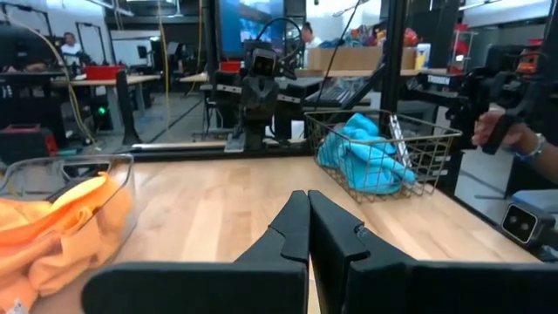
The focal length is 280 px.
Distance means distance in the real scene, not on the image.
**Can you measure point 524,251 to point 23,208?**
0.656 meters

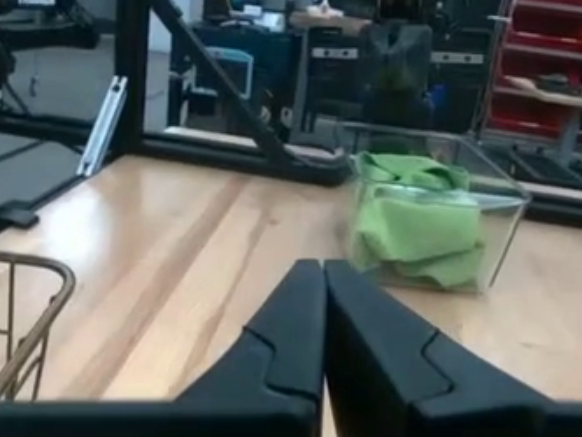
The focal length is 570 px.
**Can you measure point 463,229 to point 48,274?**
0.352 meters

